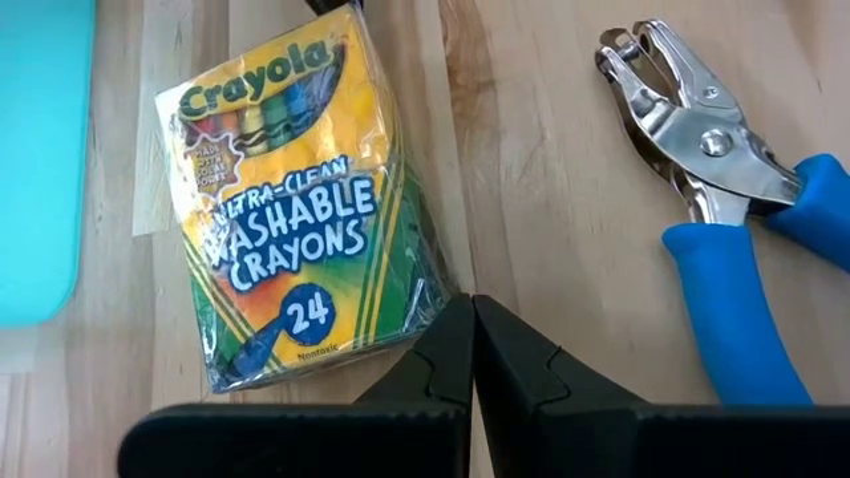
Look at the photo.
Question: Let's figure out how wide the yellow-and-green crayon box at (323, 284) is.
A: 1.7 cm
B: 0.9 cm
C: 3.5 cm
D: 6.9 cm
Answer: D

